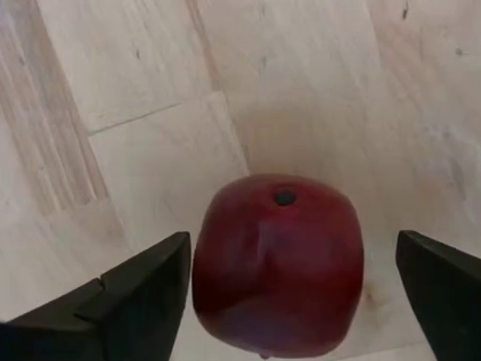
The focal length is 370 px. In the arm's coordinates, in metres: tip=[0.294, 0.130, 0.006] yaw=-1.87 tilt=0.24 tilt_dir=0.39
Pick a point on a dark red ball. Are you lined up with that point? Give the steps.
Dark red ball: at (278, 267)
Going straight down, the gripper lands at: (292, 244)
Gap right in the image ≈ -0.001 m
Gap up in the image ≈ 0.007 m, ignoring height (the point only appears below the landing spot because of the viewpoint)
Image right, in the arm's axes = (cos(yaw), sin(yaw)) = (cos(-1.87), sin(-1.87)) = (-0.295, -0.956)
Image up, in the arm's axes = (-sin(yaw), cos(yaw)) = (0.956, -0.295)
Move = gap right · image right + gap up · image up = -0.001 · (-0.295, -0.956) + 0.007 · (0.956, -0.295) = (0.007, -0.001) m
Target = tip + move = (0.294, 0.130) + (0.007, -0.001) = (0.301, 0.129) m
Distance to move = √(0.007² + (-0.001)²) = 0.007 m
Lined up (within 0.02 m)? 0.007 < 0.02, so yes
